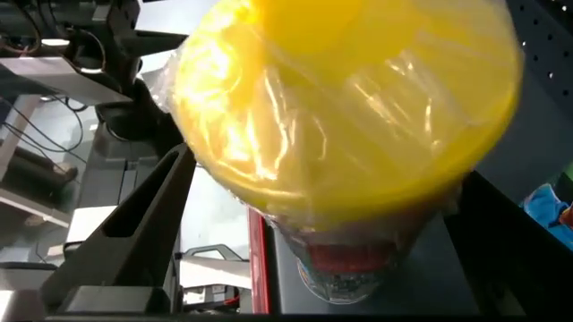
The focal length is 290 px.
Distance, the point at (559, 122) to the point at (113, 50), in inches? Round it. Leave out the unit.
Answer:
19
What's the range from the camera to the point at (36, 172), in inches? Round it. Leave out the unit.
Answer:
55
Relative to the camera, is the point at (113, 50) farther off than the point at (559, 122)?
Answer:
yes
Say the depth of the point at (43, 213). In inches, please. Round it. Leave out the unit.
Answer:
40
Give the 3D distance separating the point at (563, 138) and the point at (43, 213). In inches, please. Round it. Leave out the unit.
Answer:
54
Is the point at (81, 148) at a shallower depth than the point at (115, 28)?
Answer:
no
